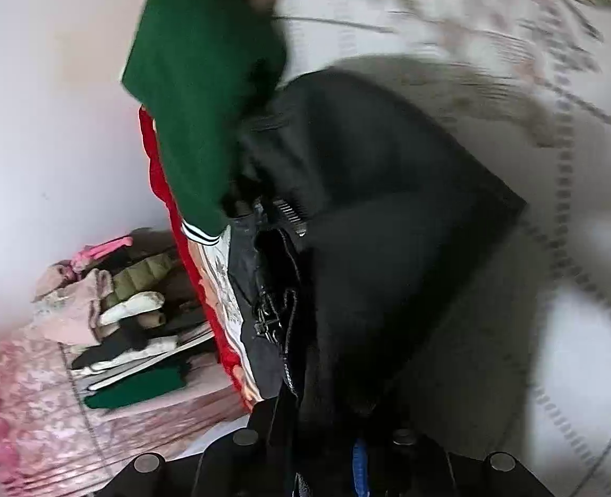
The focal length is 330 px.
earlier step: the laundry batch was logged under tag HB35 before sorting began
For my depth test, please say which of the jacket @ (378, 225) and the spot at (510, 312) is the farther object.
The spot at (510, 312)
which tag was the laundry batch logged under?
HB35
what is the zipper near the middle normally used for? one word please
fastening
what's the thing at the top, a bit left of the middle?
a green garment
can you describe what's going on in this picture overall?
a black gripper is reaching in from the bottom edge toward a crumpled black garment with a zipper, lying on a white patterned surface. a green garment with striped trim is next to it, and there's a stack of folded clothes in mixed colours off to the left. the view looks tilted sideways, with a pale wall at the upper left.
